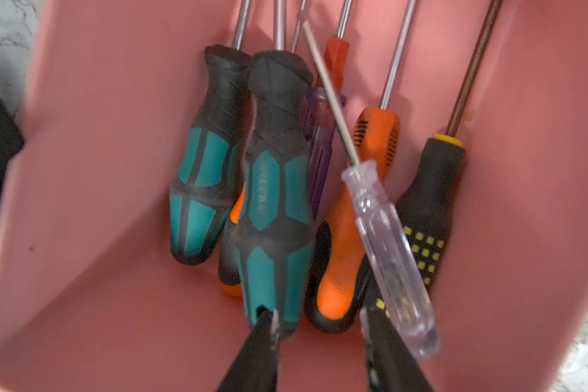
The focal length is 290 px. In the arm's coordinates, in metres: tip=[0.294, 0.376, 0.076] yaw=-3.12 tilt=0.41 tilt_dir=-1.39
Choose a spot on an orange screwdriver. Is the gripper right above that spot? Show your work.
Orange screwdriver: pixel (340, 268)
Spot straight below the gripper: (321, 276)
Gap right in the image ≈ 0.009 m
Gap up in the image ≈ 0.005 m
Image right, in the arm's axes = (cos(yaw), sin(yaw)) = (cos(-3.12), sin(-3.12)) = (-1.000, -0.022)
Image up, in the arm's axes = (-sin(yaw), cos(yaw)) = (0.022, -1.000)
Move = gap right * image right + gap up * image up = 0.009 * (-1.000, -0.022) + 0.005 * (0.022, -1.000) = (-0.009, -0.005) m
Goal = tip + move = (0.294, 0.376) + (-0.009, -0.005) = (0.285, 0.371) m
Distance to move = sqrt((-0.009)^2 + (-0.005)^2) = 0.010 m
Lined up (within 0.02 m)? 0.010 < 0.02, so yes
